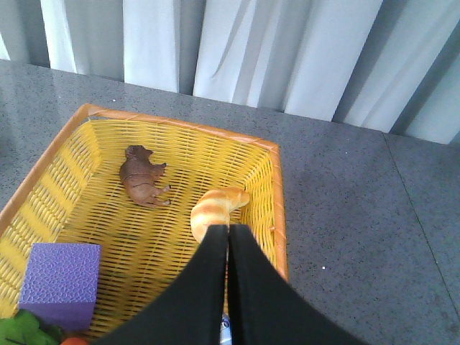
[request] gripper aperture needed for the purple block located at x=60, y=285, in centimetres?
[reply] 6.1 cm
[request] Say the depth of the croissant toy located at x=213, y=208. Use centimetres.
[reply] 43.7 cm
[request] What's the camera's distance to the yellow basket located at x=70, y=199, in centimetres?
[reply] 43.8 cm
